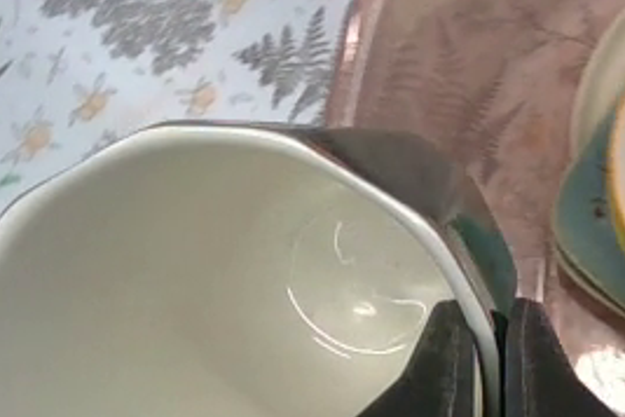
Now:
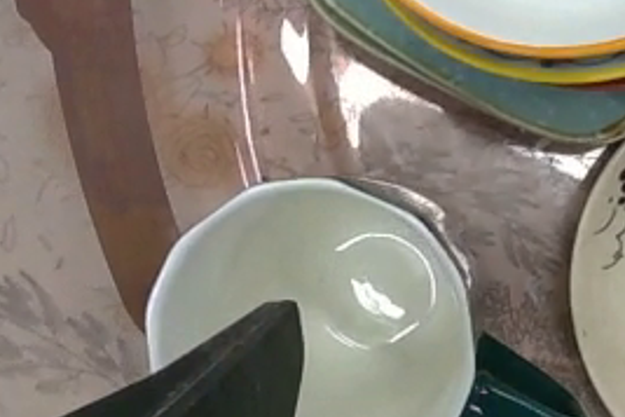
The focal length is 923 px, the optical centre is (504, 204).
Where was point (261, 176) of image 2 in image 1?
hidden
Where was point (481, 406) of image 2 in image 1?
out of view
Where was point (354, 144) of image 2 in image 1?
hidden
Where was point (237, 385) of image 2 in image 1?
on the gripper
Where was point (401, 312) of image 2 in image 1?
out of view
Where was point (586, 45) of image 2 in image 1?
out of view
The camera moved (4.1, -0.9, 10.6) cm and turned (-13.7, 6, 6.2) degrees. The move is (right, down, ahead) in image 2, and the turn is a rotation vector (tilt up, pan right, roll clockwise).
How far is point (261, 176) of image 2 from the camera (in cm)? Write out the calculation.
In image 1: hidden, so can't triangulate
Depth by eye ≈ 34.4 cm
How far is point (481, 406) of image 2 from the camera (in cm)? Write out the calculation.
In image 1: out of view, so can't triangulate
Depth by eye ≈ 24.3 cm
